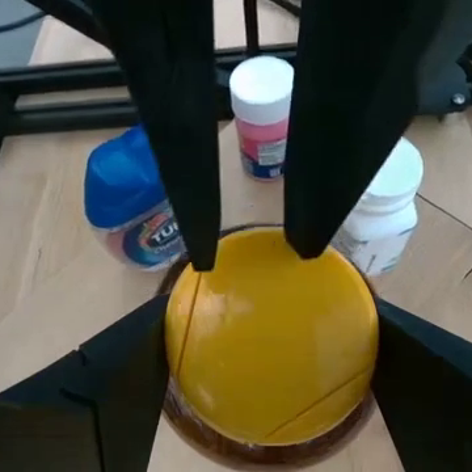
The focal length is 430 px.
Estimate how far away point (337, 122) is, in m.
0.070
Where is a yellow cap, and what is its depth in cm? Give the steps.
Location: (273, 332)
Edges: (271, 227), (271, 445)
Size in the image = 445 - 227 = 218 px
Physical size ≈ 4.6 cm
Distance from the camera = focal length × physical size / size in the image = 430 × 4.6 / 218 = 9.1 cm
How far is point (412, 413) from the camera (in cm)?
8.1
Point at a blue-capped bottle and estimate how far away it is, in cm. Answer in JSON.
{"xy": [130, 215], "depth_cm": 21.8}
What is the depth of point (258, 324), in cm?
8.8
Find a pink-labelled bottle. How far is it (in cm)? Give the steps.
Location: (264, 74)
Edges: (261, 57), (261, 178)
Size in the image = 178 - 57 = 121 px
Physical size ≈ 7.7 cm
Distance from the camera = focal length × physical size / size in the image = 430 × 7.7 / 121 = 27.4 cm
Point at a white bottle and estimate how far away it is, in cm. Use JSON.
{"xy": [371, 237], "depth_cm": 21.2}
